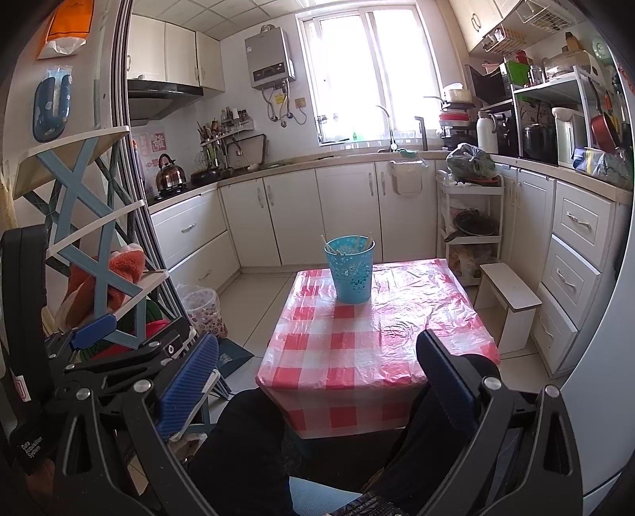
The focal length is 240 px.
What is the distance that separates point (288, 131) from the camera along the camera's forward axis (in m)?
1.840

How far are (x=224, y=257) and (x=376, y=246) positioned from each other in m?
1.099

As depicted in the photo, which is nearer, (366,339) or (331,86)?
(366,339)

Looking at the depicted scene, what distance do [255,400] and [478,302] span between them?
1139mm

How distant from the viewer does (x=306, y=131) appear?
1821mm

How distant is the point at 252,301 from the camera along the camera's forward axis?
1.577 metres

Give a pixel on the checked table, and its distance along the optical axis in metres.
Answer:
[397,337], 0.517 metres

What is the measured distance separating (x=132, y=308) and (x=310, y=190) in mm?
1305

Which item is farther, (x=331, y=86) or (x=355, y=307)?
(x=331, y=86)

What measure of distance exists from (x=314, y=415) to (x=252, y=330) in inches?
37.43

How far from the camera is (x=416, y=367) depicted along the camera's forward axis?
423 millimetres

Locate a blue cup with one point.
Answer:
[350, 274]

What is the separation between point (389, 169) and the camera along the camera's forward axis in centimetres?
132.6

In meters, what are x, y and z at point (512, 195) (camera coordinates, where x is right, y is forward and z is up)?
(0.994, 0.912, 0.356)

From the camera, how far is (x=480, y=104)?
3.810 feet

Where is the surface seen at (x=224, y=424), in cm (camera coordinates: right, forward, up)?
(-18.2, 37.8, -31.0)

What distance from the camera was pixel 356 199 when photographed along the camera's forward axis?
4.808 ft

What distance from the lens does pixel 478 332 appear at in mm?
451

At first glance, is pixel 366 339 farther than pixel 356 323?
No
